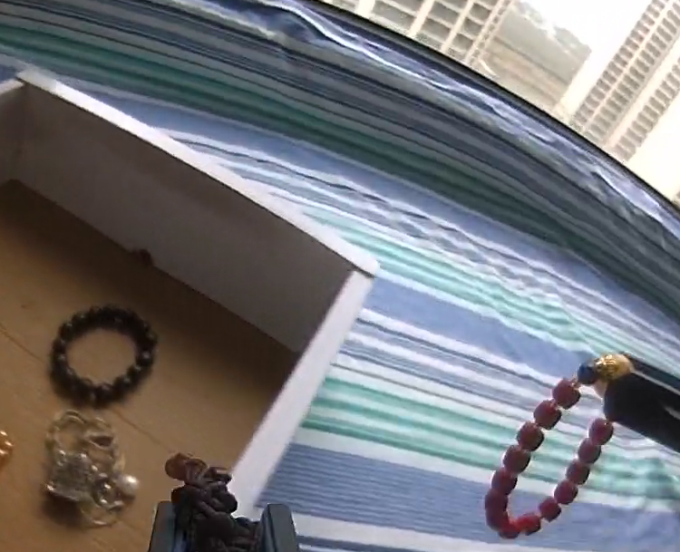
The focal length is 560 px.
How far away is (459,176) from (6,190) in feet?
1.841

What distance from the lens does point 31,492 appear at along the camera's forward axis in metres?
0.259

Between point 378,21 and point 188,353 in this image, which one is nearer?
point 188,353

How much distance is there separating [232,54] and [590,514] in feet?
2.041

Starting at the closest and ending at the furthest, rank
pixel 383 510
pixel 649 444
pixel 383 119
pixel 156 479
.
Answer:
pixel 156 479 < pixel 383 510 < pixel 649 444 < pixel 383 119

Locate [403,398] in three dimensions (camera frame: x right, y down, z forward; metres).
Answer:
(0.053, 0.099, 0.453)

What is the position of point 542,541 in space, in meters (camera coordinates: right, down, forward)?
(0.184, 0.213, 0.418)

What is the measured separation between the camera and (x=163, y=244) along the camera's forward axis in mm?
410

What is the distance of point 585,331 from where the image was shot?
70.1 centimetres

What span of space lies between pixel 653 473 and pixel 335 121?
0.565m

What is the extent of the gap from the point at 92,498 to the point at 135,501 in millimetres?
27

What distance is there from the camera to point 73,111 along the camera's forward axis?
1.221ft

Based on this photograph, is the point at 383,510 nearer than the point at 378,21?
Yes

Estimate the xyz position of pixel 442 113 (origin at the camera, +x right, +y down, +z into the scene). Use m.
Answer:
(0.140, -0.213, 0.707)

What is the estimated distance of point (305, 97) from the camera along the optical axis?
66.2 centimetres

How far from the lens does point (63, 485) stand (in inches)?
10.40

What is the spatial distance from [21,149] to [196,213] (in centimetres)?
17.2

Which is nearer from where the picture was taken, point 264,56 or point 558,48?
point 264,56

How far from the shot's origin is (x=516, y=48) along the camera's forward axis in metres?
0.832

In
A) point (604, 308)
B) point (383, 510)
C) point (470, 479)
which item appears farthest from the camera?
point (604, 308)

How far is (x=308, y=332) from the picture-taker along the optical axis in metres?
0.409

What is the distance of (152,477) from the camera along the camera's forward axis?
30.3cm

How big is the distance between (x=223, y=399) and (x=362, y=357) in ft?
0.454
